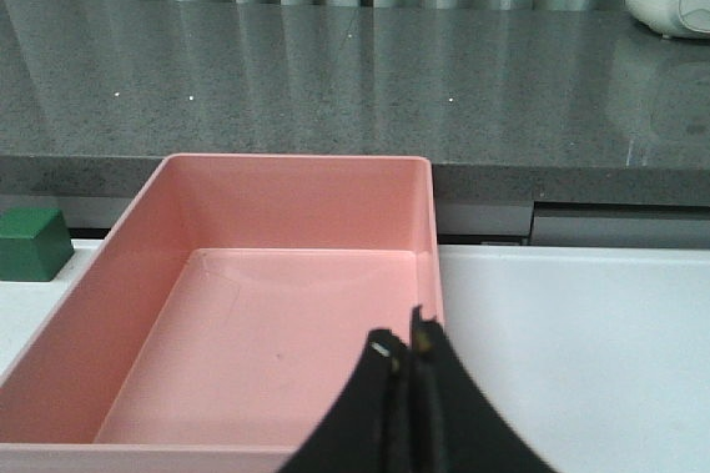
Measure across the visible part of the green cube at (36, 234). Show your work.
True span ≈ 6.6 cm
Opposite edges: (36, 209), (36, 281)
Span in the image = 281 − 209 = 72 px
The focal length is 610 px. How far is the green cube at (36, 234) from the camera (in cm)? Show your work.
Depth = focal length × true span / span in the image = 610 × 6.6 / 72 = 55.9 cm
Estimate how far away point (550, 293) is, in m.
0.555
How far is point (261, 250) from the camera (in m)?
0.605
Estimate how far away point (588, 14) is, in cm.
109.6
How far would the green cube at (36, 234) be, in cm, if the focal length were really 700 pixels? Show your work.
Depth = focal length × true span / span in the image = 700 × 6.6 / 72 = 64.2 cm
